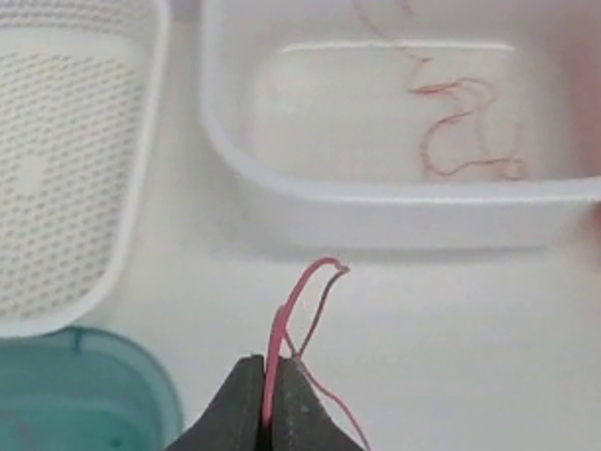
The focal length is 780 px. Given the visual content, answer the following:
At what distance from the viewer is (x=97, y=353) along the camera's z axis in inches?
21.19

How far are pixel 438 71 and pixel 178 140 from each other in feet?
0.82

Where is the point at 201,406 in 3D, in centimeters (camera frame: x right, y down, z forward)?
(-7.7, 14.2, 59.6)

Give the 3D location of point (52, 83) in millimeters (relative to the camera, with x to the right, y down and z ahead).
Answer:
(-235, -133, 734)

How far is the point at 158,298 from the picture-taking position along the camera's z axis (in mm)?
638

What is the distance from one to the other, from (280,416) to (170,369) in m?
0.52

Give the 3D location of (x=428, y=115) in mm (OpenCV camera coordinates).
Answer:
(116, -99, 717)

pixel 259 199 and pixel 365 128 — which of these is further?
pixel 365 128

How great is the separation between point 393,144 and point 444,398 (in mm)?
233

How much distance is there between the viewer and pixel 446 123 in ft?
2.34

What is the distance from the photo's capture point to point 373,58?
74.7 cm

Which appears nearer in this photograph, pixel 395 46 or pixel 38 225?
pixel 38 225

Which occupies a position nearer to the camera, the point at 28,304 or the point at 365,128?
the point at 28,304

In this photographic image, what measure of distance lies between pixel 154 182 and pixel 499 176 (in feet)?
1.00

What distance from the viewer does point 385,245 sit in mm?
638

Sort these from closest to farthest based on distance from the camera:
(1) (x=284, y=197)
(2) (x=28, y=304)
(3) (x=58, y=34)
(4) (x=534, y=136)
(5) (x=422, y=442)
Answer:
1. (1) (x=284, y=197)
2. (5) (x=422, y=442)
3. (2) (x=28, y=304)
4. (4) (x=534, y=136)
5. (3) (x=58, y=34)

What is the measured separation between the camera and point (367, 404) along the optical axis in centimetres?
59.9

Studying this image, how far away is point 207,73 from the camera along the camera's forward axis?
0.57 meters

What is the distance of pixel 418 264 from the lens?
657 millimetres

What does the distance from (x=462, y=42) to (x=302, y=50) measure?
0.15m

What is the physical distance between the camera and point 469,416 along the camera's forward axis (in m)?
0.60

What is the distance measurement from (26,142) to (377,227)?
0.33 m

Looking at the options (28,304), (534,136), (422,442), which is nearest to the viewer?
(422,442)
